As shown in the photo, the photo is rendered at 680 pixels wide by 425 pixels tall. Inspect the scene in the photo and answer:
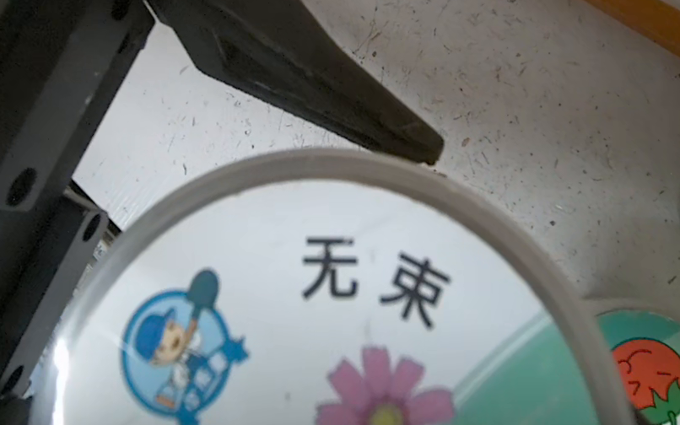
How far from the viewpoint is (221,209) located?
0.079 metres

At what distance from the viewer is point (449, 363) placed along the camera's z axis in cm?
7.9

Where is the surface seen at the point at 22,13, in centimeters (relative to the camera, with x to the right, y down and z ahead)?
(-6.2, -3.6, 10.3)

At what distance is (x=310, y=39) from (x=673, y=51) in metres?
0.307

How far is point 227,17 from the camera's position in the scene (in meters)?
0.112

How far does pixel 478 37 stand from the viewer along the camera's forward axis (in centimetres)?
37.0

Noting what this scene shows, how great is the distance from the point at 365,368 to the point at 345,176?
0.024 meters

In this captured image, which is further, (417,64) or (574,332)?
(417,64)

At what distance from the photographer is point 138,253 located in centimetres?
8.1

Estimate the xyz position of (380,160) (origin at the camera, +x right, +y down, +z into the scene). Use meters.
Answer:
(0.006, -0.007, 0.081)

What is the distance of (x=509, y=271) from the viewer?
0.255ft

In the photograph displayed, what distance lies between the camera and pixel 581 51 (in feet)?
1.162

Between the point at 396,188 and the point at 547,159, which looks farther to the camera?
the point at 547,159

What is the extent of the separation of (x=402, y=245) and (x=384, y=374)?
1.6cm

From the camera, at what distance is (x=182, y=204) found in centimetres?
8.1

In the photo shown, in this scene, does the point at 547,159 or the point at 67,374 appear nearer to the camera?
the point at 67,374

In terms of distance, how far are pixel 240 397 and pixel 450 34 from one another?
0.337 metres

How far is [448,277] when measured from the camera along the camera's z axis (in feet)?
0.256

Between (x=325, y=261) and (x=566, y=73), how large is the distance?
1.063ft

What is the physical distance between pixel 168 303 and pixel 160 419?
0.014 metres

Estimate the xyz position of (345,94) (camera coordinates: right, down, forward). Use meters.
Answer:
(0.001, -0.025, 0.124)
